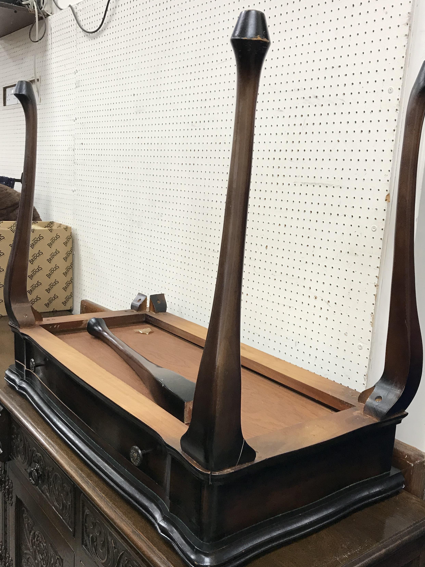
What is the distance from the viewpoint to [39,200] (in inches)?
94.3

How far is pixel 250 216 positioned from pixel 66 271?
108 centimetres

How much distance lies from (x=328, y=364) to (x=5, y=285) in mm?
806

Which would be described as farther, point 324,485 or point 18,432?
point 18,432

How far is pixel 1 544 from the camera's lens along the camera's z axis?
54.5 inches

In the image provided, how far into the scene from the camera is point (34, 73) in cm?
237

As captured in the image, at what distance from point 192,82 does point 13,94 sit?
50 centimetres

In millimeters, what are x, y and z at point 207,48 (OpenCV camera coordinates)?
(-15, -648, 1406)

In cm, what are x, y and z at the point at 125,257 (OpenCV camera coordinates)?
(-31, -9, 180)

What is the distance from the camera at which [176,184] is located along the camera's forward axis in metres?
1.54

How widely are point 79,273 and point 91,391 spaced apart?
1238 mm

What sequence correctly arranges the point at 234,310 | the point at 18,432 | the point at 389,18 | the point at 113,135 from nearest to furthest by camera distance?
1. the point at 234,310
2. the point at 389,18
3. the point at 18,432
4. the point at 113,135

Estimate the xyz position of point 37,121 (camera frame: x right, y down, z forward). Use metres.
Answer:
(-0.54, -0.50, 1.56)

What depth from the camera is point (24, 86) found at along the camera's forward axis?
119 cm

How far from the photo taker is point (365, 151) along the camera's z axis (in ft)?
3.40

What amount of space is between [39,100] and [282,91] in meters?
1.54

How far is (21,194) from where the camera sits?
1.21 m

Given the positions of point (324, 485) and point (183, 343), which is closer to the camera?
point (324, 485)

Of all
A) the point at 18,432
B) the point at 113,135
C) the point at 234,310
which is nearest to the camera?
the point at 234,310

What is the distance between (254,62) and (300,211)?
634mm

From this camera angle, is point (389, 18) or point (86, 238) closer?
point (389, 18)

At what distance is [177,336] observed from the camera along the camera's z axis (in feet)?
4.51

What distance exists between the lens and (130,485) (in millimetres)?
825
